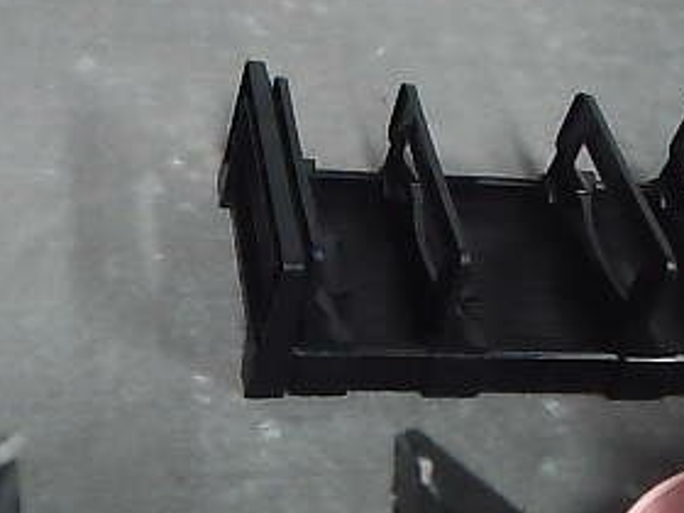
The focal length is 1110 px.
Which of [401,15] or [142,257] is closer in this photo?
[142,257]

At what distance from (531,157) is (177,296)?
0.21 meters

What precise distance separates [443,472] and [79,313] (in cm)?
35.9

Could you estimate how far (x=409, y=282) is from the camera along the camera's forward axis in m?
0.49

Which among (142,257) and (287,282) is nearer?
(287,282)

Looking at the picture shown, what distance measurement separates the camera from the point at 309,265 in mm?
397

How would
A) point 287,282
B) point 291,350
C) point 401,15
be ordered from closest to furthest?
point 287,282 → point 291,350 → point 401,15

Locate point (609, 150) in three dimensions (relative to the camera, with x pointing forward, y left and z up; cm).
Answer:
(47.2, -10.9, 4.4)

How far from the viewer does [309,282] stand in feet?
1.31

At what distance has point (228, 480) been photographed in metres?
0.42

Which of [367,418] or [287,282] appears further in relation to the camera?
[367,418]

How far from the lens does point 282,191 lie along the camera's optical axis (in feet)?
1.36

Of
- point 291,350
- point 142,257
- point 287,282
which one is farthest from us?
point 142,257

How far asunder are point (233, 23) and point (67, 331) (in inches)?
9.19

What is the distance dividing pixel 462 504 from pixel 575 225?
431mm

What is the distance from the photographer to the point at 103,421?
0.42 meters

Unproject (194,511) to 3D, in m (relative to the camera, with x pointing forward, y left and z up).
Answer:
(0.405, 0.054, -0.093)

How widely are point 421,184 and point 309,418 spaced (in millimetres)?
107

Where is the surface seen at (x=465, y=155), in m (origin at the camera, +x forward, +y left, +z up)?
(0.575, -0.062, 0.052)

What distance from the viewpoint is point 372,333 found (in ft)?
1.53

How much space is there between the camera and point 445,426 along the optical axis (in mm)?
459

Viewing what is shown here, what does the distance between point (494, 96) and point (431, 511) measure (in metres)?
0.53

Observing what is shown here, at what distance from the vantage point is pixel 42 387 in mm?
423
